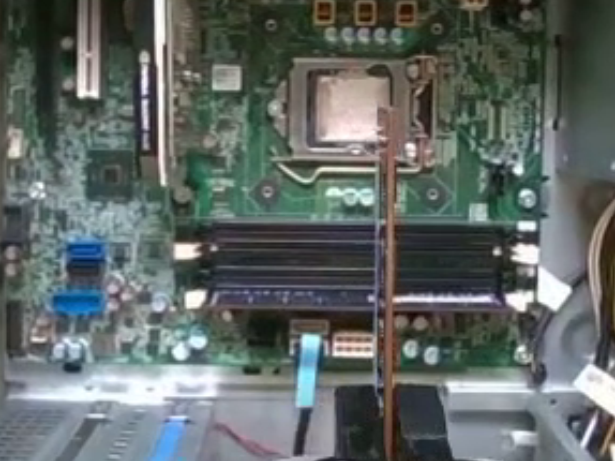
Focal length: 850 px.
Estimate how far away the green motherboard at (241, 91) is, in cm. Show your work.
Physical size ≈ 24.3 cm
Endpoints: (7, 86), (540, 98)
Size in pixels = √((540 − 7)² + (98 − 86)²) = 533 px
Distance = focal length × physical size ÷ size in pixels = 850 × 24.3 ÷ 533 = 38.8 cm
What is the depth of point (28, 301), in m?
0.387
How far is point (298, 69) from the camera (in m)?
0.380
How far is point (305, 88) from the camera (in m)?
0.381
